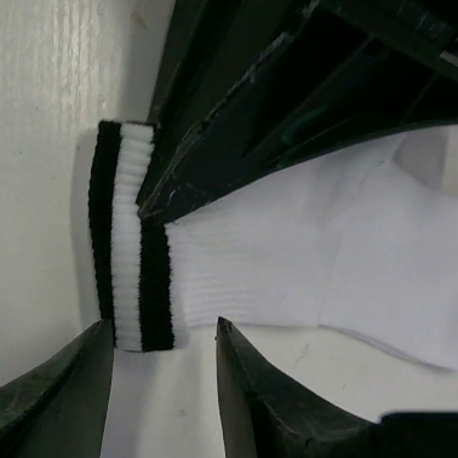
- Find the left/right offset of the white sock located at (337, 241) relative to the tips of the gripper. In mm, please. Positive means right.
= 75
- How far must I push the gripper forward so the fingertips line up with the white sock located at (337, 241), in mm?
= 66
